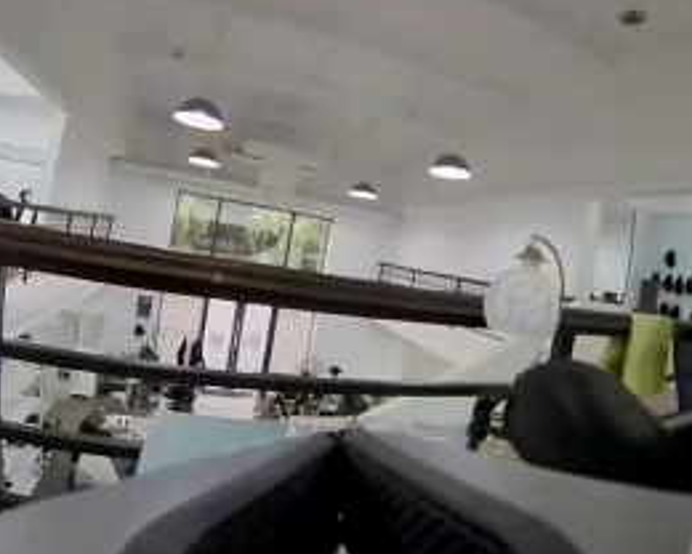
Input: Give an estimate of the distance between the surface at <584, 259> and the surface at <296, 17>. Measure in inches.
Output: 160.9
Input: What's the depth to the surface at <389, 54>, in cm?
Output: 391.2
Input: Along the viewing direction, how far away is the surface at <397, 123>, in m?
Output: 5.261
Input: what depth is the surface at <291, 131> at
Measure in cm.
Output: 573.6
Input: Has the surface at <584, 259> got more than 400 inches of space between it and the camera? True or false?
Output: False.
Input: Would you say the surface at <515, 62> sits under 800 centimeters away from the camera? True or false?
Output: True.
